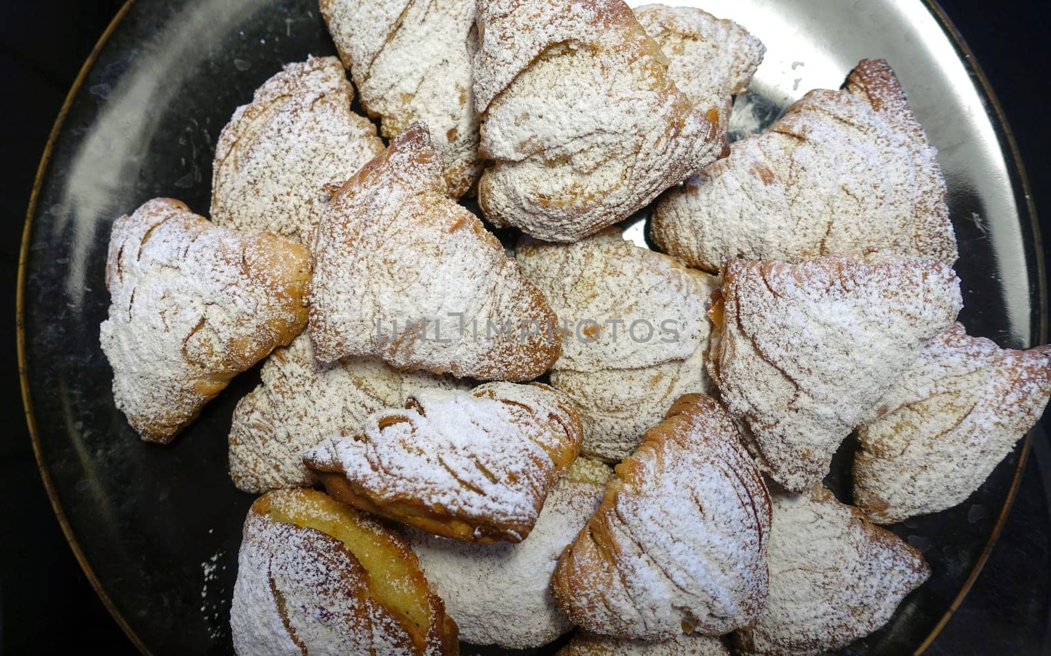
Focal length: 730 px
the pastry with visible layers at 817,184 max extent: 9.5 cm
